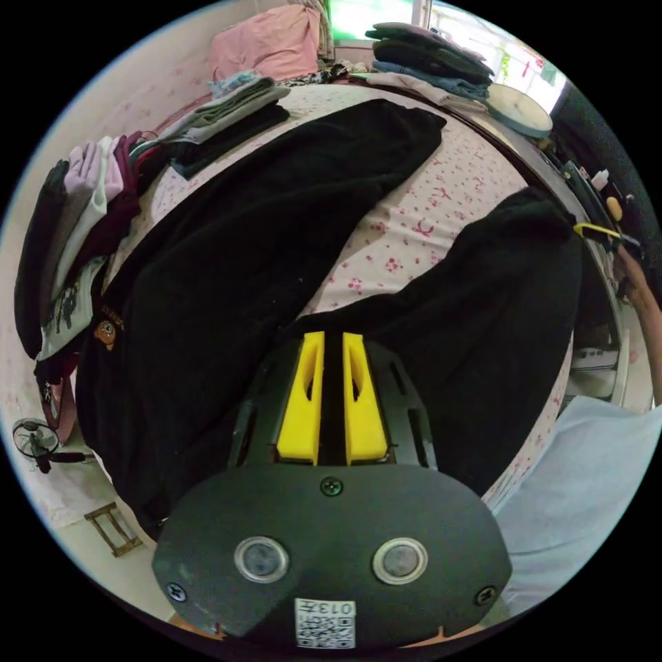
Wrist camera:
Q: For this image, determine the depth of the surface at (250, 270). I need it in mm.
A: approximately 187 millimetres
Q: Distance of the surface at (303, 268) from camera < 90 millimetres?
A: no
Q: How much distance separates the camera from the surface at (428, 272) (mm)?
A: approximately 205 millimetres
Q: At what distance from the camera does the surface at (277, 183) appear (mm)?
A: approximately 214 millimetres
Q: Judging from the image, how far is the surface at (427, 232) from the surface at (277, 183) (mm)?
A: approximately 214 millimetres
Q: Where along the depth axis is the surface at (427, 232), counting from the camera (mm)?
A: approximately 214 millimetres
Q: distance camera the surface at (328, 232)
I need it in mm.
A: approximately 201 millimetres
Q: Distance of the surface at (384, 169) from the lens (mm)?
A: approximately 220 millimetres
